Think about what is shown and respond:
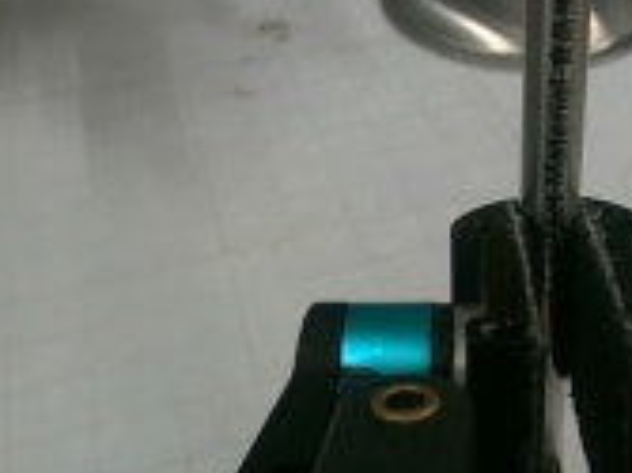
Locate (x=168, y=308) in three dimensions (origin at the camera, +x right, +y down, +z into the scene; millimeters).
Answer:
(-47, 24, 285)

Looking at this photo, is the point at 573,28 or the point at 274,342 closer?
the point at 573,28

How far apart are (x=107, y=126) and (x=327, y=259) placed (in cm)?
12.4

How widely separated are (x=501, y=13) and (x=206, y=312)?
218mm

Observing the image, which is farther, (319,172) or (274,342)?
(319,172)

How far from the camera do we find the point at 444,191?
12.45 inches

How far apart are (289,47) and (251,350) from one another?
0.18 metres

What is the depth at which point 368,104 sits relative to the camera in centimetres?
36.2

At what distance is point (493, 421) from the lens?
0.254 ft

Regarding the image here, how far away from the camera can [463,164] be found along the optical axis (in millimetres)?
327

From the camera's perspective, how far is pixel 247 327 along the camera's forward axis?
0.903 ft

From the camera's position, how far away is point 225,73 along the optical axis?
1.271ft

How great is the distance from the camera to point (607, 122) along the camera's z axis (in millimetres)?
339

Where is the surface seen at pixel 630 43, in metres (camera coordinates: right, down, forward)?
(0.152, -0.094, 0.379)

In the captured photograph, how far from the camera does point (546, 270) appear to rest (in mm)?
100

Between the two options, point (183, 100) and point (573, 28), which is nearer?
point (573, 28)

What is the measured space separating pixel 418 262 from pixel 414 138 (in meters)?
0.07

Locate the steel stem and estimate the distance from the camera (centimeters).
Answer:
(554, 17), 8.9 centimeters
